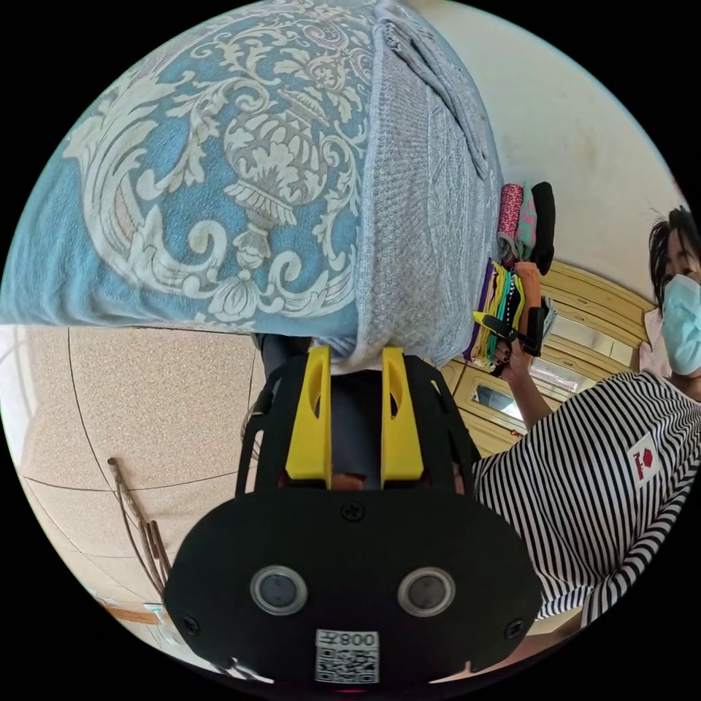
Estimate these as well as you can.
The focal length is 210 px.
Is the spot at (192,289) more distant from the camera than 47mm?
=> yes
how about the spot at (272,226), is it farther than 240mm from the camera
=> no
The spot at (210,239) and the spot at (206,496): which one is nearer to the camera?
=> The spot at (210,239).
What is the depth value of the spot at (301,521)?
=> Roughly 43mm.
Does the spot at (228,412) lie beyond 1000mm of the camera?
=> no
